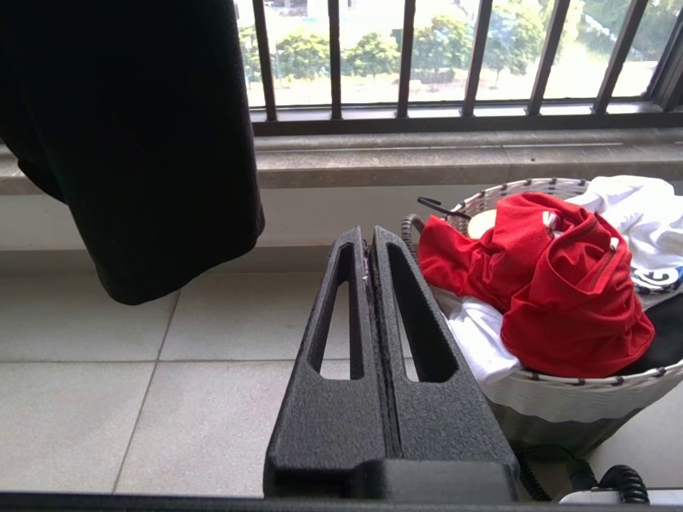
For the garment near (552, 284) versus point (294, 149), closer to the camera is the garment near (552, 284).
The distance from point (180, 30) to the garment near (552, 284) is 38.7 cm.
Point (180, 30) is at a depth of 25.0 cm.
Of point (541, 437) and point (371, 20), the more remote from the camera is point (371, 20).
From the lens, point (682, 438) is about 76.4 cm away.
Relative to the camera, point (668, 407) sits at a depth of 80.8 cm.
